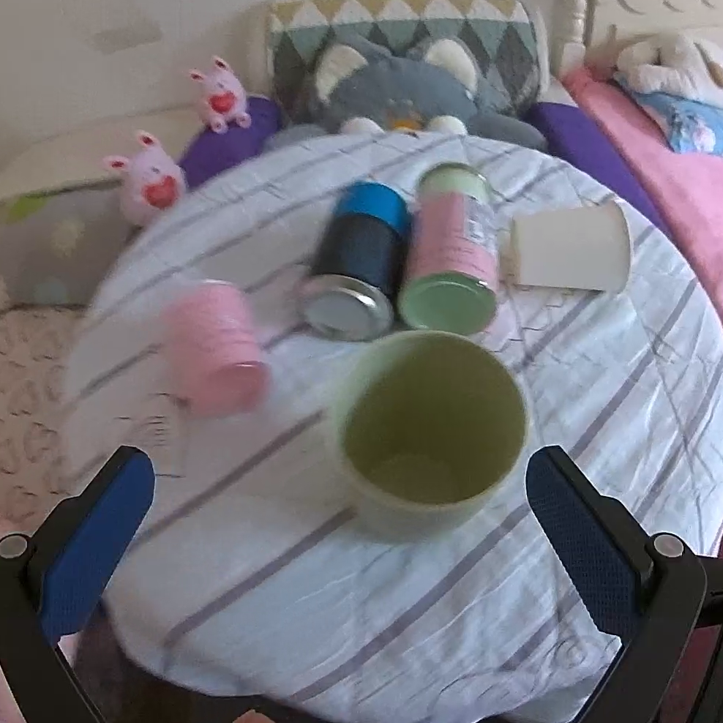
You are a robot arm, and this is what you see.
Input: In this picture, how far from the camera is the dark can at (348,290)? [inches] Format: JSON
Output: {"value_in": 11.0}
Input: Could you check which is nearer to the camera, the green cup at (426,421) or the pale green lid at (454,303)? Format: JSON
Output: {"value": "green cup"}
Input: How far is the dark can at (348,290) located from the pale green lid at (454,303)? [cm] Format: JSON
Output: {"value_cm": 6.9}
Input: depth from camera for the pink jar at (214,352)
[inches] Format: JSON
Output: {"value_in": 10.1}
